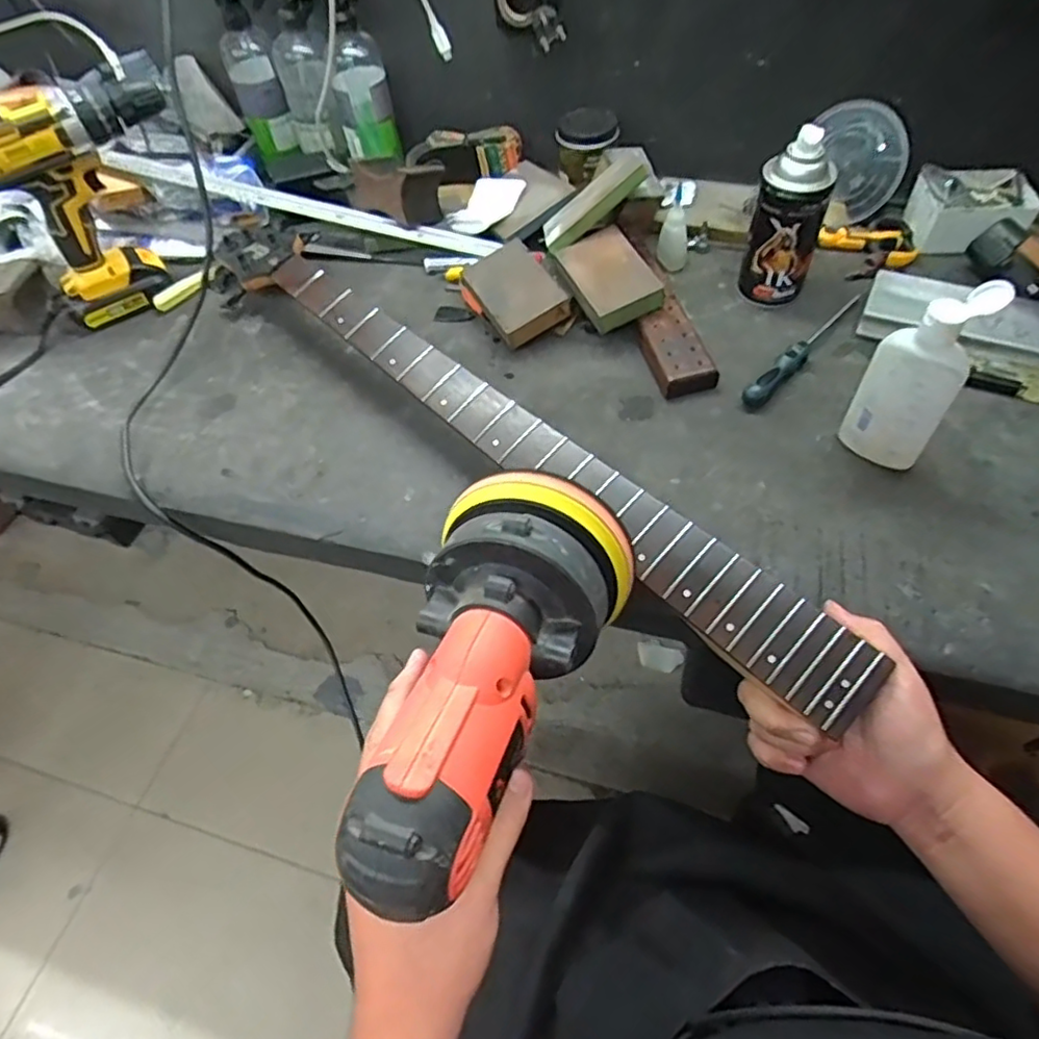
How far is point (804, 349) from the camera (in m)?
0.605
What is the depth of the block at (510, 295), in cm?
65.3
